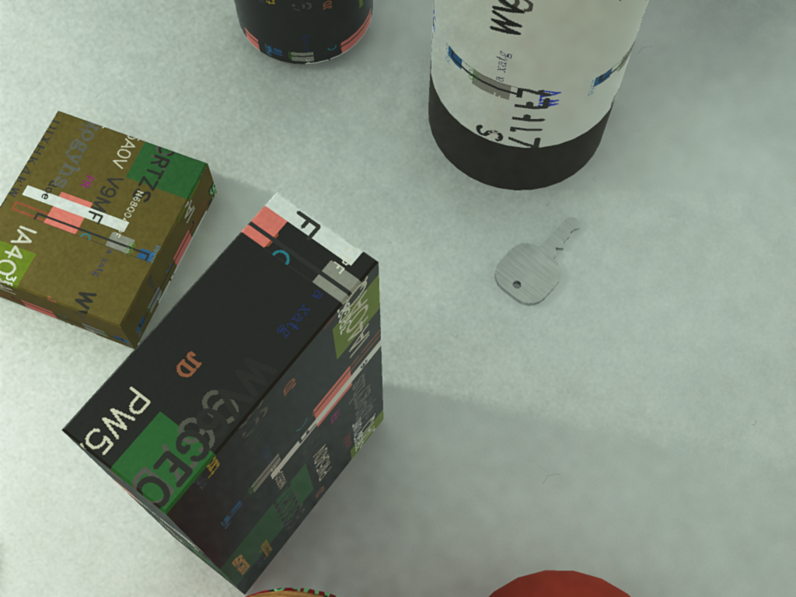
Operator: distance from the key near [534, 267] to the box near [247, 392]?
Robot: Roughly 225 millimeters.
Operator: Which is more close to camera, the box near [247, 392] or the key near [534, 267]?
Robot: The box.
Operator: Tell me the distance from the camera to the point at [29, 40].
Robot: Roughly 548 millimeters.
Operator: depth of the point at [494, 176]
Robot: Roughly 507 millimeters.
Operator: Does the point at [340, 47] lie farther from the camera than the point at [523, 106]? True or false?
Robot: True.
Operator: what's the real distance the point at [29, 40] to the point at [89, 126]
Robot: Roughly 88 millimeters.
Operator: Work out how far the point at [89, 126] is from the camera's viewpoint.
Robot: Roughly 495 millimeters.
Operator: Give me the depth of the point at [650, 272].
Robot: Roughly 499 millimeters.
